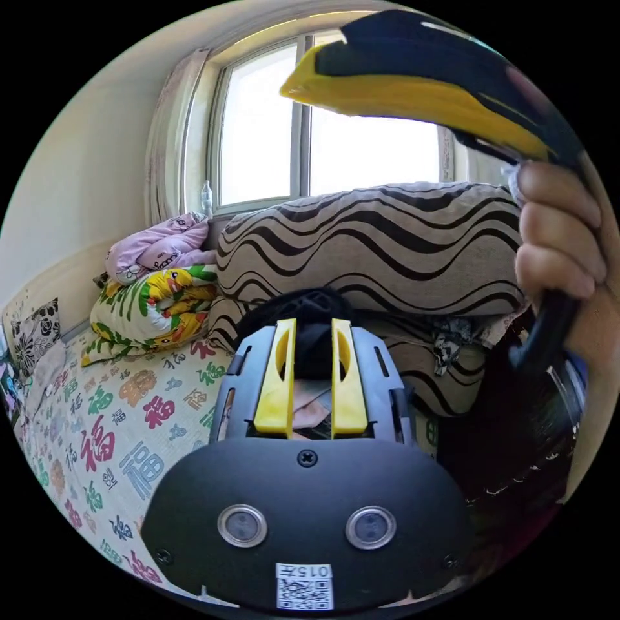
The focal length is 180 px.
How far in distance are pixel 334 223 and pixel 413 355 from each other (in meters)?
0.442

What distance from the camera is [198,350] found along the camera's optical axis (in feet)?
2.637

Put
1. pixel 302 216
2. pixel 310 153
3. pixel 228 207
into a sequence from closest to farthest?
1. pixel 302 216
2. pixel 310 153
3. pixel 228 207

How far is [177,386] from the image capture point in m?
0.591

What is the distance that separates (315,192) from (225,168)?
2.934ft

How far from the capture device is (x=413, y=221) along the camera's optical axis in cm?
36.9

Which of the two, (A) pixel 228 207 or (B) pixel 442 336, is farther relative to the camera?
(A) pixel 228 207

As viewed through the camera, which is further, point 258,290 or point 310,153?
point 310,153

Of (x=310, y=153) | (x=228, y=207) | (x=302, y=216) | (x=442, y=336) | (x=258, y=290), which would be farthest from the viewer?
(x=228, y=207)

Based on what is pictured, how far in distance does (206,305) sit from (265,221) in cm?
57.0

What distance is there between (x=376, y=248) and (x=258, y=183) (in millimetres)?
1197

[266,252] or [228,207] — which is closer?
[266,252]

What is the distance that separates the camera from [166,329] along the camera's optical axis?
0.655 meters

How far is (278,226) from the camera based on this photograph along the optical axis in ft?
1.932

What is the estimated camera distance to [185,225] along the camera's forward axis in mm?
861

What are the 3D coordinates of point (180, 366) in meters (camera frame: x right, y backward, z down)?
(-0.609, -0.692, 0.232)

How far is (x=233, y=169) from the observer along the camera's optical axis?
1107mm

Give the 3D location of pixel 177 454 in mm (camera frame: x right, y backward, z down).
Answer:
(-408, -355, 419)

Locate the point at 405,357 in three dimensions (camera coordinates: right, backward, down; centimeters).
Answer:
(26.8, -47.2, 11.7)

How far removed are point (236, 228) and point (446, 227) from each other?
77.3 cm

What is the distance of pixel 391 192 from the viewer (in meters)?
0.407

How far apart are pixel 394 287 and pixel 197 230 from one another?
1133mm

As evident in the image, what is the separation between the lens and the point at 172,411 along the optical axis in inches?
19.25
